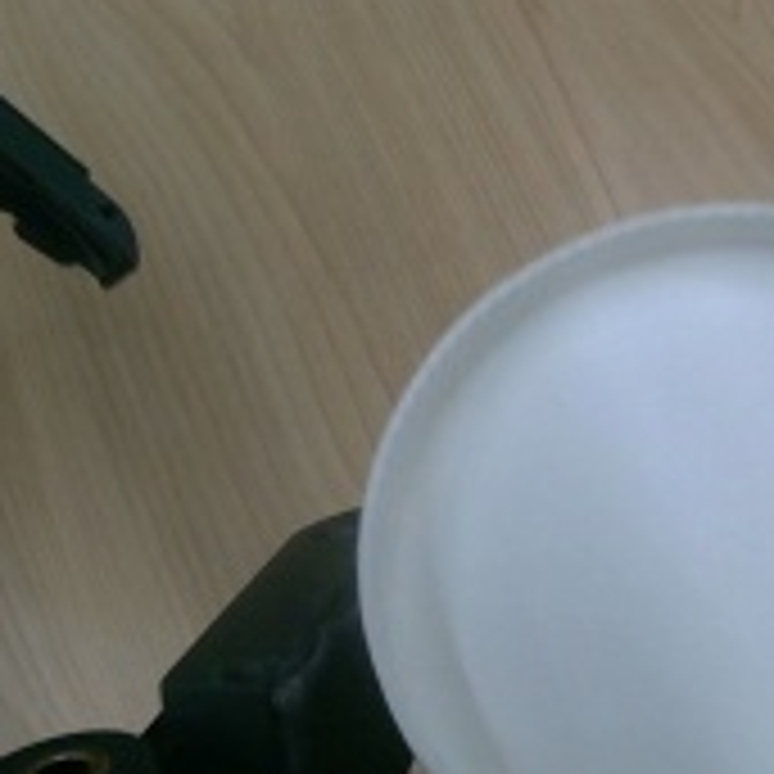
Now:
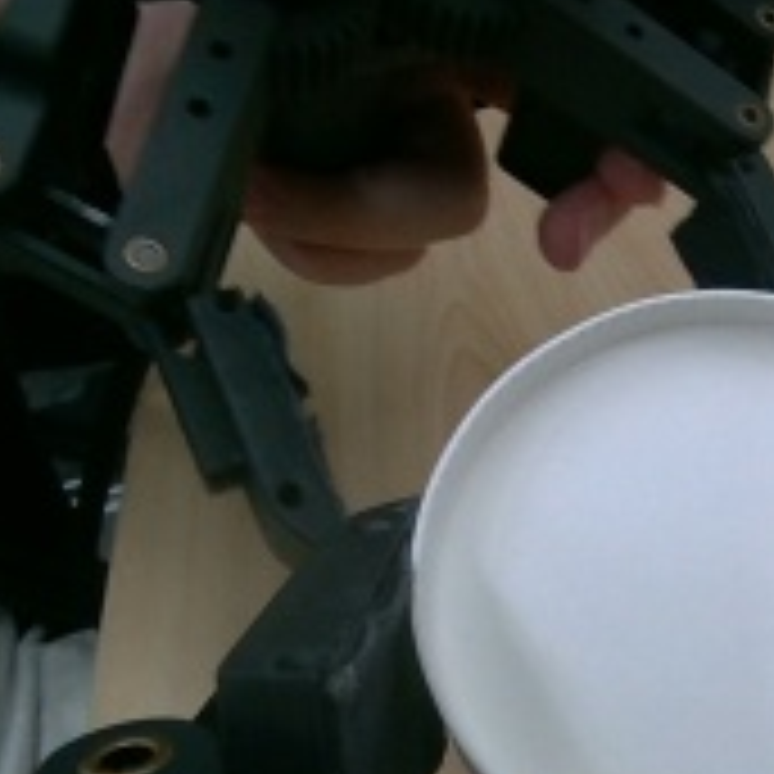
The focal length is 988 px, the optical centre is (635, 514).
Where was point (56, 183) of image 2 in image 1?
out of view
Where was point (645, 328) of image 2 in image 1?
moved
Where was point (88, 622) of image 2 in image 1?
out of view
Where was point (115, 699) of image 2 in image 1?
out of view
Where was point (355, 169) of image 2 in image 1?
out of view
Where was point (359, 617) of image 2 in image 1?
on the gripper
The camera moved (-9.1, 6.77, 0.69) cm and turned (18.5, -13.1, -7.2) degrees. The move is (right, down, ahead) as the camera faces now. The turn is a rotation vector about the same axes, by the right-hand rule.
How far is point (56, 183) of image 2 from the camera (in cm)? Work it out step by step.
Match in image 1: out of view, so can't triangulate
Depth by eye ≈ 12.8 cm
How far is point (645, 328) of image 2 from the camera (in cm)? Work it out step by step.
Match in image 1: it moved, so can't triangulate
Depth by eye ≈ 8.9 cm
